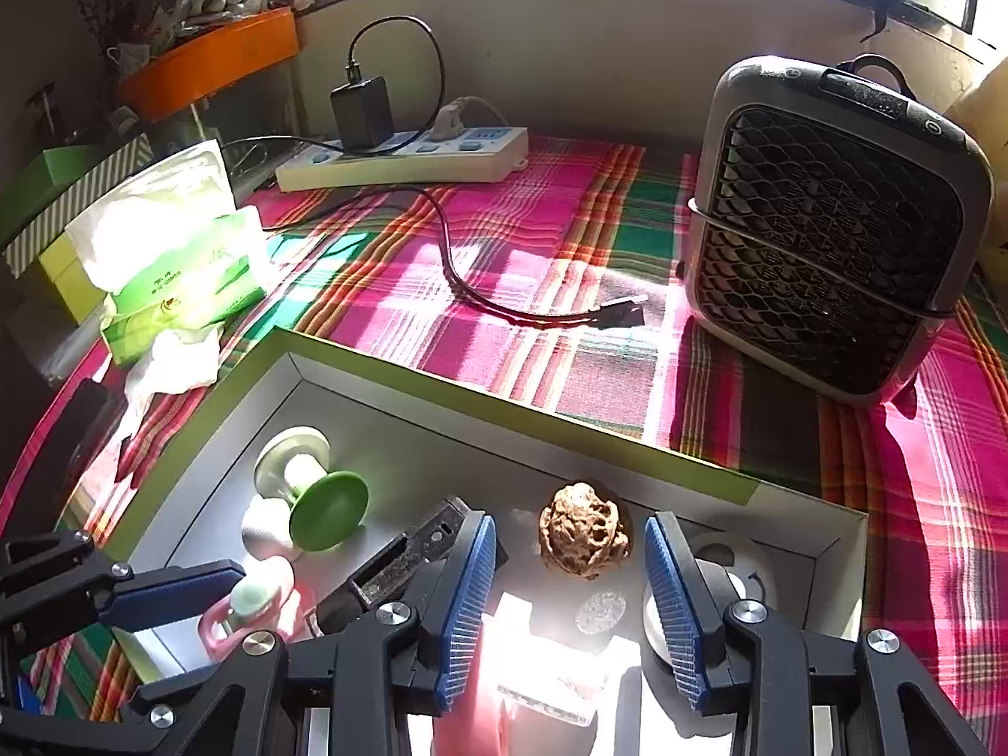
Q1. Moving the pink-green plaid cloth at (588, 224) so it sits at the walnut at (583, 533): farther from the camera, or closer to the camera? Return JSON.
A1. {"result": "closer"}

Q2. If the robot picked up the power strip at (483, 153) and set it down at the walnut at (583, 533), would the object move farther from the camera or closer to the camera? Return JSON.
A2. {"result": "closer"}

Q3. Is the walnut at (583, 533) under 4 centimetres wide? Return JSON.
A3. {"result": true}

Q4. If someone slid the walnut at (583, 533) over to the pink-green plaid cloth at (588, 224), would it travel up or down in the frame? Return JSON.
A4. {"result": "up"}

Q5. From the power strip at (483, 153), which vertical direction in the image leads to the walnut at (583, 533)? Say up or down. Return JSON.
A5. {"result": "down"}

